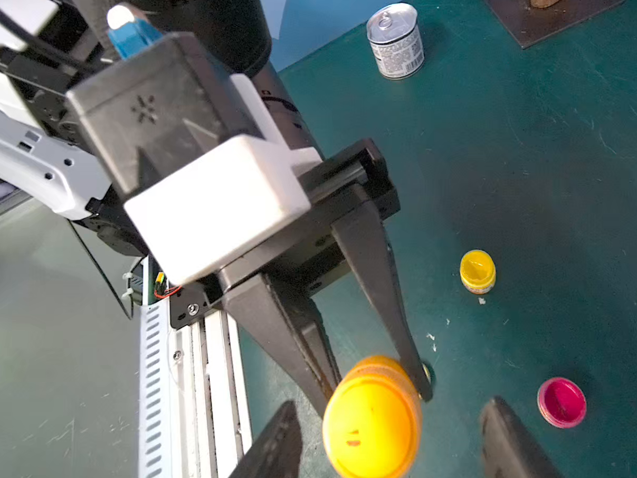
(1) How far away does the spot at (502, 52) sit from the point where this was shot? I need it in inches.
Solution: Around 17.8in.
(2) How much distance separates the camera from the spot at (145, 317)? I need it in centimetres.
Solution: Around 52.6cm.
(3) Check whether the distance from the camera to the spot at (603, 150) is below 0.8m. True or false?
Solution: True.
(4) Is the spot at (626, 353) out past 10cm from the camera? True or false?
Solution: True.
